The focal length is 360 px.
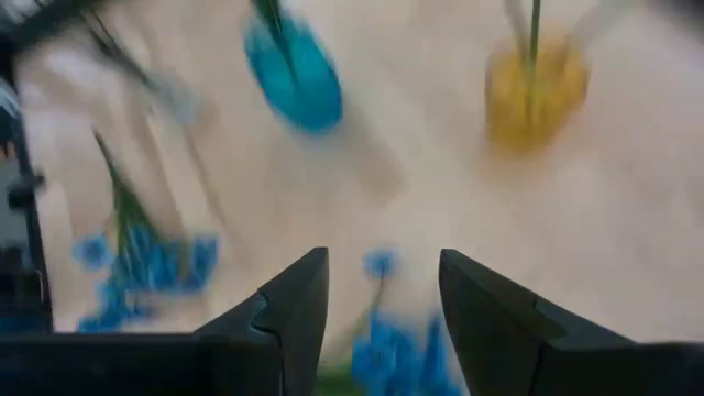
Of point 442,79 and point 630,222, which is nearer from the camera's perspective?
point 630,222

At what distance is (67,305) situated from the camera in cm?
40.7

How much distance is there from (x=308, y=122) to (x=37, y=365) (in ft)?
1.020

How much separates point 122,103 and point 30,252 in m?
0.222

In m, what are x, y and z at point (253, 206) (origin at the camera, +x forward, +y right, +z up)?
(0.388, -0.110, -0.007)

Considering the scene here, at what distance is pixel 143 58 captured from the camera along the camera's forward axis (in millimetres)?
517

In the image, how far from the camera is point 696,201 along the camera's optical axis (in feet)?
0.941

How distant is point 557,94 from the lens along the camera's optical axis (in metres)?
0.246

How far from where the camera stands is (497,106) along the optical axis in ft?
0.928

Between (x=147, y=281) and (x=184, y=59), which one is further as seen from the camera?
(x=184, y=59)

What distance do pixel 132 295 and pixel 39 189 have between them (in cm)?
23.9

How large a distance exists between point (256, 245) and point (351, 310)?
12.2cm

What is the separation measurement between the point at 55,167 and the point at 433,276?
52.8 centimetres

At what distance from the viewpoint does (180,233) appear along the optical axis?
399 mm

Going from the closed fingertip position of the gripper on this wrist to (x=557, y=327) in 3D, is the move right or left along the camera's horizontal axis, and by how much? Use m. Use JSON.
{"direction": "right", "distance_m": 0.025}

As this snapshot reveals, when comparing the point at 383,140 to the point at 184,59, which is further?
the point at 184,59

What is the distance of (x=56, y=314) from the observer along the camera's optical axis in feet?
1.335

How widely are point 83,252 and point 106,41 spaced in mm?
344

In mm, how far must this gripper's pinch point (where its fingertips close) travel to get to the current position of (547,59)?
226

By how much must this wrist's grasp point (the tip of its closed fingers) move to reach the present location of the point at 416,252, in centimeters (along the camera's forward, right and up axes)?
(22.0, 4.7, -3.0)

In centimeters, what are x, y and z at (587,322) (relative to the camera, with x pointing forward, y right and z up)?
(6.3, 4.2, -2.2)

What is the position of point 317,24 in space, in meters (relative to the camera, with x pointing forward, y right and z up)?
(0.452, -0.047, 0.224)

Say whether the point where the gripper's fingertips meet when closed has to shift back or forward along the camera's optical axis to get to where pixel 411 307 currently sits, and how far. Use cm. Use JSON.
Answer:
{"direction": "forward", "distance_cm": 20.5}

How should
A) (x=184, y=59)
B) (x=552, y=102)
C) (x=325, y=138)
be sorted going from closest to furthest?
(x=552, y=102)
(x=325, y=138)
(x=184, y=59)

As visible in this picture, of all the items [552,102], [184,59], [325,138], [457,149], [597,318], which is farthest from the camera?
[184,59]

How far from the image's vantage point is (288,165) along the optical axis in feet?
1.291

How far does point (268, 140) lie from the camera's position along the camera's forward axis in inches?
16.20
